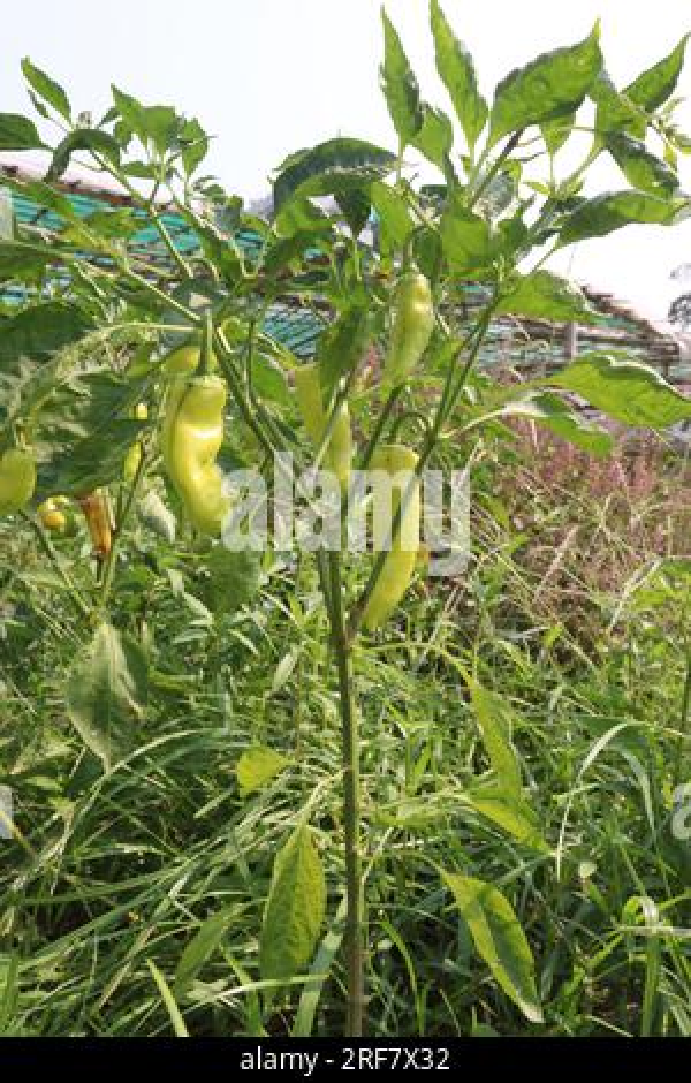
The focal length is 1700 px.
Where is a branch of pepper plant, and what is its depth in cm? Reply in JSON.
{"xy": [422, 462], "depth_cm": 100.1}
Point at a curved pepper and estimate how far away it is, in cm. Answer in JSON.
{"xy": [383, 519], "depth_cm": 102.6}
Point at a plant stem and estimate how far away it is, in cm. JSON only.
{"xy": [348, 803], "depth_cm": 106.5}
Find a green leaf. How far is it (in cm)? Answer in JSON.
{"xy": [293, 909], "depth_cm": 99.8}
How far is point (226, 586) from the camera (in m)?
1.05
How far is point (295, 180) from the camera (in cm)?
92.9
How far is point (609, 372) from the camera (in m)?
1.00
